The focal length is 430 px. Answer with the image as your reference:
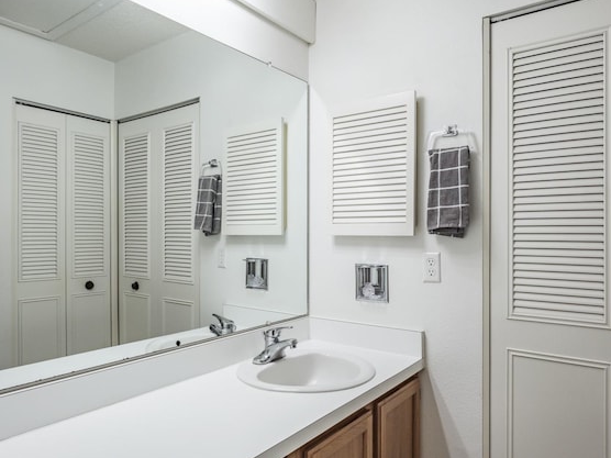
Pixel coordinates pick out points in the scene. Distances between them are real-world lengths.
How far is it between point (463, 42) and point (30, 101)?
1.46m

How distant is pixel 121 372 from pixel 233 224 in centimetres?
71

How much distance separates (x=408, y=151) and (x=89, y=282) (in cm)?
123

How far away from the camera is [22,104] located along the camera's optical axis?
3.68ft

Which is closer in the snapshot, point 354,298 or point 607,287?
point 607,287

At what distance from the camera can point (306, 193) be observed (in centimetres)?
207

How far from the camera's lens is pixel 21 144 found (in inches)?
44.5

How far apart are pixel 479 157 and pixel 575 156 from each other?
0.31 m

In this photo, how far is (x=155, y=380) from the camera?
139 cm

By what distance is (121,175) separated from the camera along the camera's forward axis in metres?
1.35

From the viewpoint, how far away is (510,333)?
5.08 feet

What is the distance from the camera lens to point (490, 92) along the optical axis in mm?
1587

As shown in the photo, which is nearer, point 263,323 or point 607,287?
point 607,287

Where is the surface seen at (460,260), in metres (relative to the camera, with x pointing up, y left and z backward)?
(-0.12, -0.59, -1.63)

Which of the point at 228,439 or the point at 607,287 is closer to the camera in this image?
the point at 228,439

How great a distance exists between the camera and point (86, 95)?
126 centimetres

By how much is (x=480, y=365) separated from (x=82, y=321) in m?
1.36

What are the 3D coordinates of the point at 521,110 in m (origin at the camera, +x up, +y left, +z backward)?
(0.43, -0.77, -1.53)

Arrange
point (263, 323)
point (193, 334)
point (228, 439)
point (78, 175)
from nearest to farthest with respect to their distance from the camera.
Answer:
point (228, 439) < point (78, 175) < point (193, 334) < point (263, 323)

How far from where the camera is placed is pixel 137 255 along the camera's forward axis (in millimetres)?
1399

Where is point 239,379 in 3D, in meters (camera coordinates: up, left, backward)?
(-0.52, 0.23, -1.49)

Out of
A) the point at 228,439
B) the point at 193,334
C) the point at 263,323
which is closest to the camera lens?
the point at 228,439

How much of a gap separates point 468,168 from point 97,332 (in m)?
1.36
